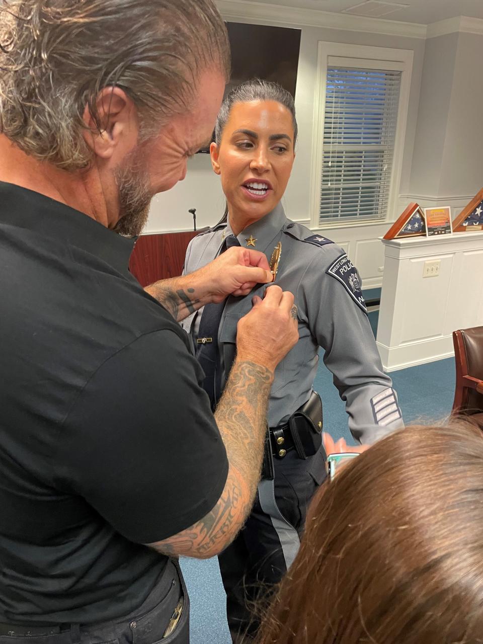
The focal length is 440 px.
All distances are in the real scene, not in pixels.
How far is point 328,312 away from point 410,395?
240 centimetres

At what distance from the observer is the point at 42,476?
1.73 feet

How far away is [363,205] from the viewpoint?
5160 millimetres

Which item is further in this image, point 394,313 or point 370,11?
point 370,11

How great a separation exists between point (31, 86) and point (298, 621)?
707 mm

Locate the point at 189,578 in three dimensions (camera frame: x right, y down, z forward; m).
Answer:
(-0.21, 1.05, 1.82)

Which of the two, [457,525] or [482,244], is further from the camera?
[482,244]

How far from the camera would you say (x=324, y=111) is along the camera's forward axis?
179 inches

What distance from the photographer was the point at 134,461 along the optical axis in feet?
1.71

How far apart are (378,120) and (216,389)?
4768 millimetres

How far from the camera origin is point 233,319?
1.08m

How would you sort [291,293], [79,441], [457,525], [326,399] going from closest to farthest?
[457,525], [79,441], [291,293], [326,399]

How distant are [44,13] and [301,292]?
2.32 ft

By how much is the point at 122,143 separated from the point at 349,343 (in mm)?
668

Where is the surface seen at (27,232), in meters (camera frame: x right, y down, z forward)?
(-0.25, -0.11, 0.53)

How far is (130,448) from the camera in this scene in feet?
1.69

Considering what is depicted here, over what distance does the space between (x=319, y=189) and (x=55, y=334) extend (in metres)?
4.62

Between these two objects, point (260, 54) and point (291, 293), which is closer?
point (291, 293)

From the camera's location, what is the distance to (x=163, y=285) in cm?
117

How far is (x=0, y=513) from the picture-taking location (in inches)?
23.5

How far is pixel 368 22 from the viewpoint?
436cm

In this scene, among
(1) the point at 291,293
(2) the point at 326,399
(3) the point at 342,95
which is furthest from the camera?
(3) the point at 342,95

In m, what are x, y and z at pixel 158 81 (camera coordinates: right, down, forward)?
(-0.10, -0.30, 0.54)
